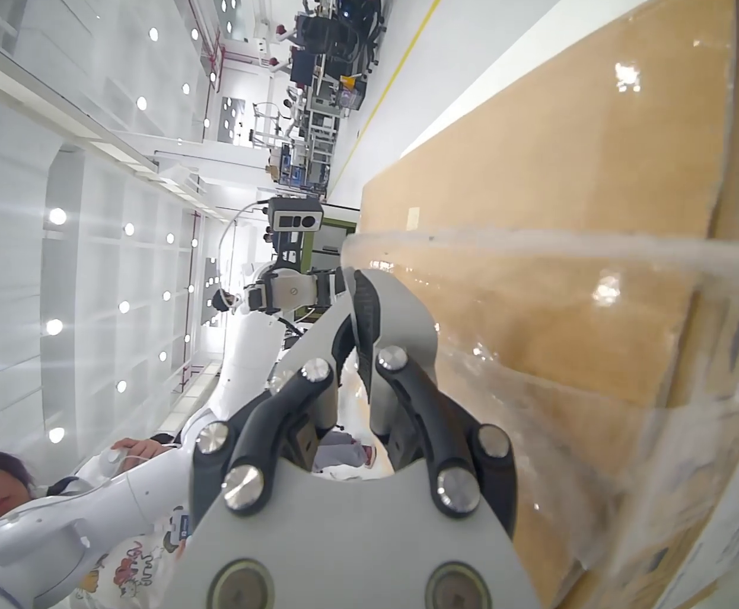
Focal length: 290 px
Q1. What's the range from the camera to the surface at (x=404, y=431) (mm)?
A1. 84 mm.

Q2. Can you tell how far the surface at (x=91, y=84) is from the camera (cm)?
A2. 305 cm.

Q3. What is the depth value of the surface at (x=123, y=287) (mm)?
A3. 4378 mm.

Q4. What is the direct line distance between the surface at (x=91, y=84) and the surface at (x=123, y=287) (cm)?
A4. 289 cm.

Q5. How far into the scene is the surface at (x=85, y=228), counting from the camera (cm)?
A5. 364 cm.

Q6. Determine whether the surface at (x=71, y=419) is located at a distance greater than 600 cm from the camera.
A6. No.

